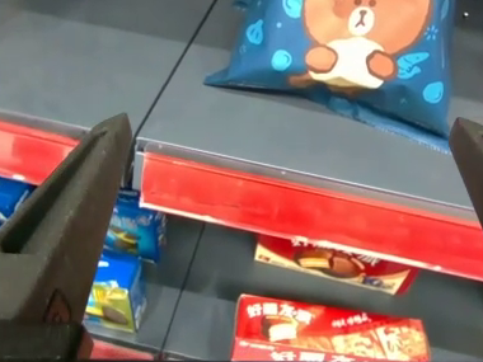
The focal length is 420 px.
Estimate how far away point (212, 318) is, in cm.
63.3
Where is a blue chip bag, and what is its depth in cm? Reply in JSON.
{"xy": [346, 34], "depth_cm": 28.9}
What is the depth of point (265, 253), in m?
0.69
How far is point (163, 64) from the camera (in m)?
0.36
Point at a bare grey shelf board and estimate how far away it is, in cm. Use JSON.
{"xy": [445, 300], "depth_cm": 69.1}
